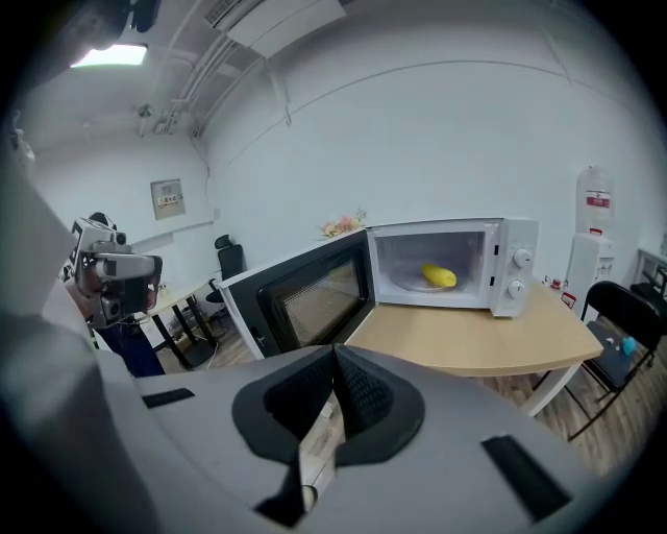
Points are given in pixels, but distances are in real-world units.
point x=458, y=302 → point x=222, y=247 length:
2.6 m
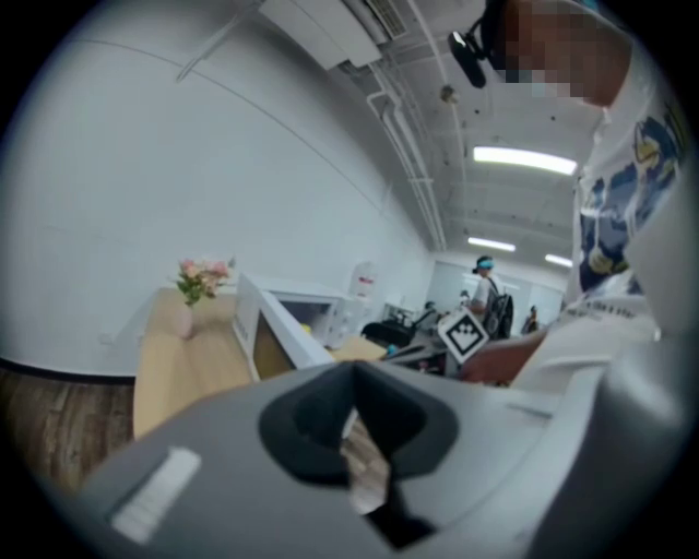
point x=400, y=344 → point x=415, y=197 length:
3.5 m
